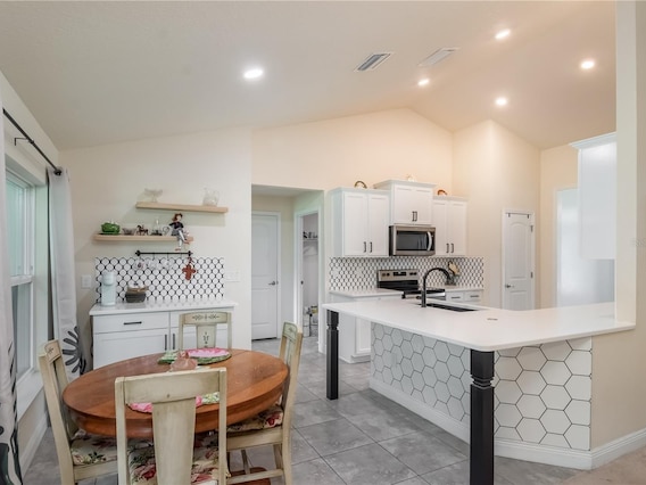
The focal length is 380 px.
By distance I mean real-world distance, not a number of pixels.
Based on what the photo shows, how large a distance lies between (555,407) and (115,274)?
375 centimetres

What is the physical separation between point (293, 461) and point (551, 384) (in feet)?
5.55

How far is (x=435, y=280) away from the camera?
5617 mm

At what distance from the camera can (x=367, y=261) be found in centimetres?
526

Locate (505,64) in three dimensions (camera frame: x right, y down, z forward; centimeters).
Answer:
(202, -197, 427)

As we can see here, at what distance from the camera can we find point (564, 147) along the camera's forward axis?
5617 millimetres

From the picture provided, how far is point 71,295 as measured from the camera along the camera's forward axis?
9.45ft

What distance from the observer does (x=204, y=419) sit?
61.6 inches

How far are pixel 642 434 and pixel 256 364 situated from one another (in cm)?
265

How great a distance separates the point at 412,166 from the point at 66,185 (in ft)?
14.4

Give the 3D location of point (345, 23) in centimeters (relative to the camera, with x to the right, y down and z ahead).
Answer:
(14, -140, 242)

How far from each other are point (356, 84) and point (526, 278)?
390cm

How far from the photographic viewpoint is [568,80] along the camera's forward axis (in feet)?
14.4

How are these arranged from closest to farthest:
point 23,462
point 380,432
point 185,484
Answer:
1. point 185,484
2. point 23,462
3. point 380,432

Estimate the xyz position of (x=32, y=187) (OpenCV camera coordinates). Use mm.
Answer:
(-2229, -423, 2809)

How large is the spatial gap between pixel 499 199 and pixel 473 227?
20.6 inches

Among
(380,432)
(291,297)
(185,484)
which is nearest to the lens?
(185,484)

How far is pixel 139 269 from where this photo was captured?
12.3ft

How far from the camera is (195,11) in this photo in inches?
72.6

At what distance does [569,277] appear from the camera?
221 inches

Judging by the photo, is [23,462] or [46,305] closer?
[23,462]

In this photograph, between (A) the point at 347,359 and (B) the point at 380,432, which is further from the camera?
(A) the point at 347,359

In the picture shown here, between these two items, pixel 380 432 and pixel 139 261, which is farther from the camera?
pixel 139 261
